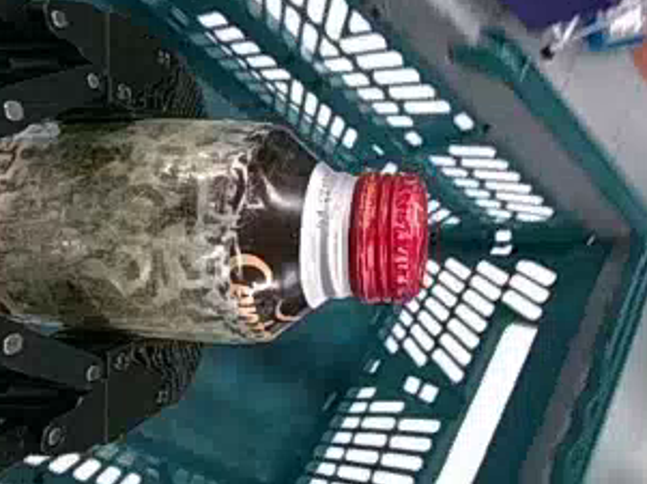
If you number the objects in this photo along a horizontal line so that the bottle near (x=177, y=231) gets a larger number than the red cap near (x=390, y=237), do you start counting from the left or right?
right
If this photo were rotated 180 degrees, which side of the bottle near (x=177, y=231) would the red cap near (x=390, y=237) be on: left or right?
left
